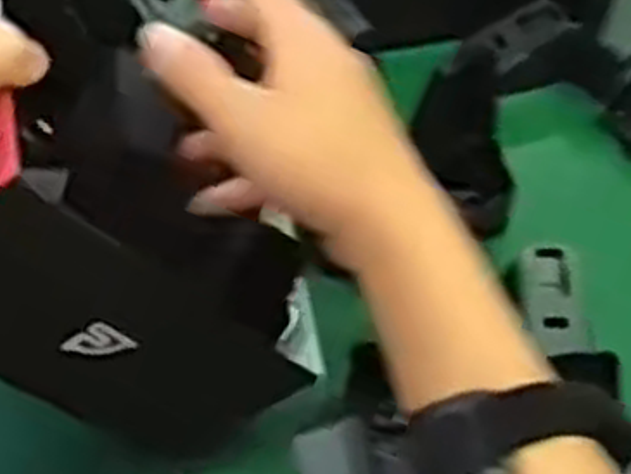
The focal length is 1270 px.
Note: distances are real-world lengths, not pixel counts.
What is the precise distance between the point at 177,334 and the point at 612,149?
1.060 ft

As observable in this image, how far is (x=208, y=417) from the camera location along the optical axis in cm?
56.3

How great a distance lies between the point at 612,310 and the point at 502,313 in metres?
0.265

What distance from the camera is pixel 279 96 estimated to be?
0.474 meters

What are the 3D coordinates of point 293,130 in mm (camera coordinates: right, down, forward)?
(-8, -39, 467)

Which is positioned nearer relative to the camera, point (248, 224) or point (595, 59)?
point (248, 224)

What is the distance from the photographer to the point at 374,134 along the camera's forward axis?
46.6 cm

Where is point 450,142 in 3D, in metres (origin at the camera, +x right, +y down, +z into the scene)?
(0.070, -0.049, 0.658)

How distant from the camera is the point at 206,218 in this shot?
0.529 m

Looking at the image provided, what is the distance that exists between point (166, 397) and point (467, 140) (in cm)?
21.2

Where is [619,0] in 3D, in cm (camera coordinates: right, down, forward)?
(17.4, -13.5, 72.9)

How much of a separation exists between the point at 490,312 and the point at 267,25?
147mm

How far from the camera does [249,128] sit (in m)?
0.470

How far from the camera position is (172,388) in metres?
0.553

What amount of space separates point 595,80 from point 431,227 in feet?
1.067

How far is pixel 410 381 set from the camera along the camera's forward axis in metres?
0.423

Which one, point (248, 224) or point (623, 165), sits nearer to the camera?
point (248, 224)

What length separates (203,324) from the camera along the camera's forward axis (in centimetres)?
53.8

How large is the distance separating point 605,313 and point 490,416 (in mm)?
296

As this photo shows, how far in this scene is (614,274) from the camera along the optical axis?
69.3cm
